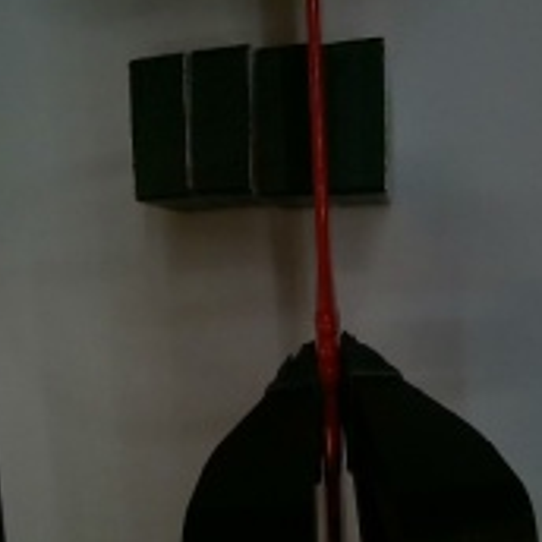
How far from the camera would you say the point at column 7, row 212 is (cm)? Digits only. 22.5
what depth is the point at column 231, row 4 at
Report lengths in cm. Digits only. 20.1
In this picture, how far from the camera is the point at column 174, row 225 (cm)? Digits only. 20.7
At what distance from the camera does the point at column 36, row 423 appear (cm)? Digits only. 22.2
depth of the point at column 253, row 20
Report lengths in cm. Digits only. 19.9
